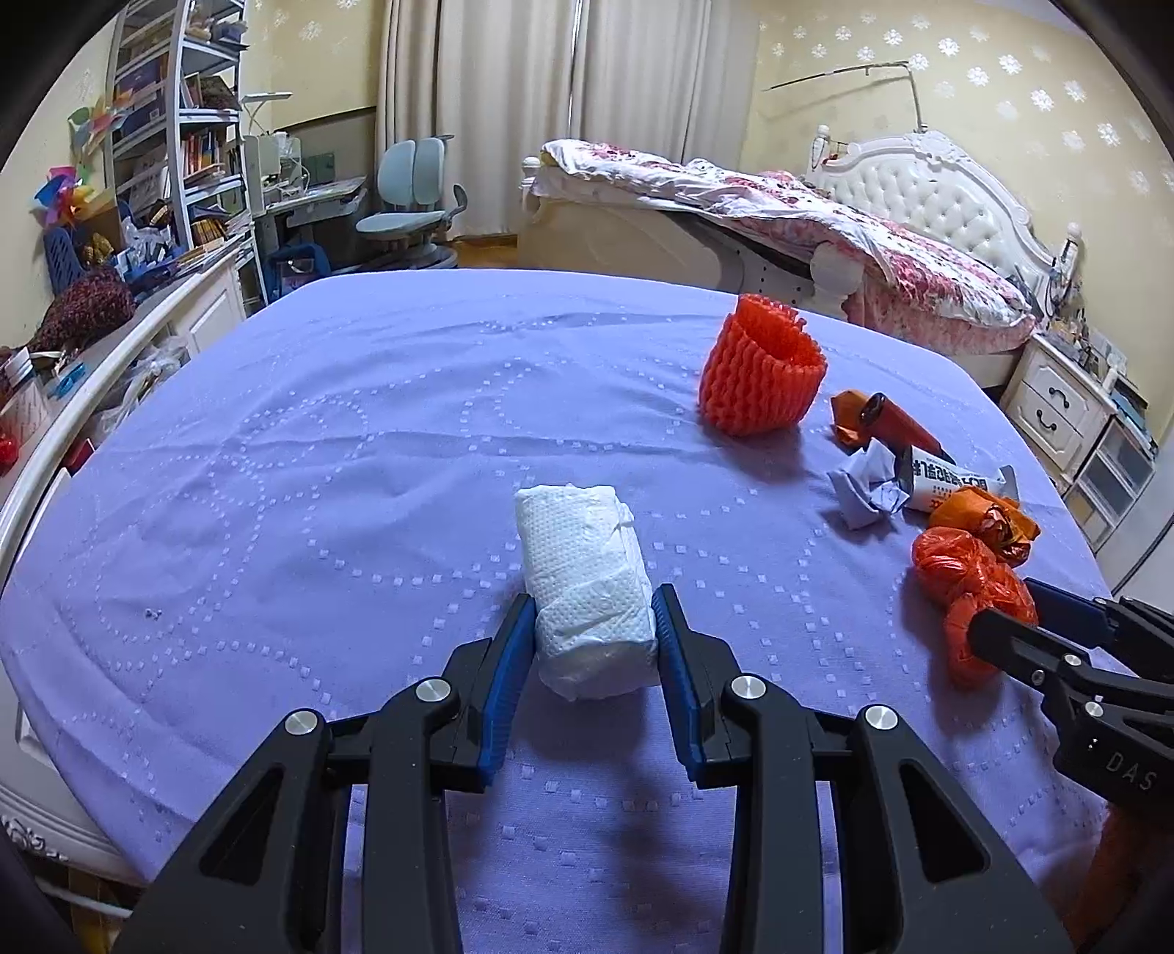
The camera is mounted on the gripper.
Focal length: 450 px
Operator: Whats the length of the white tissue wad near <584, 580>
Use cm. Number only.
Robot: 6.0
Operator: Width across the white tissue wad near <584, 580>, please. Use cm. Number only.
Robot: 3.0
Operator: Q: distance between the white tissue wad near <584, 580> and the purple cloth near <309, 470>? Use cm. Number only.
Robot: 15.7
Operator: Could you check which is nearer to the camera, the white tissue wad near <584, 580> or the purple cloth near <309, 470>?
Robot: white tissue wad
